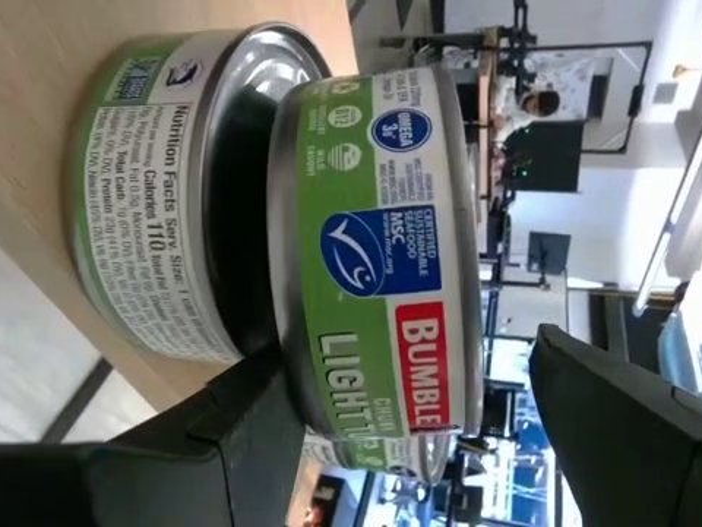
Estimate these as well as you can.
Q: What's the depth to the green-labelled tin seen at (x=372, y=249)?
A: Around 84 millimetres
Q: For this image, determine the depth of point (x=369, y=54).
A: Around 3031 millimetres
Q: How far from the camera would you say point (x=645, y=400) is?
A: Around 66 millimetres
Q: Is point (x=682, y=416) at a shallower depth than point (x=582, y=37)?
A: Yes
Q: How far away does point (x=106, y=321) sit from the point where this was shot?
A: Around 129 millimetres
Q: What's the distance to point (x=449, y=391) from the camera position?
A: Around 90 millimetres
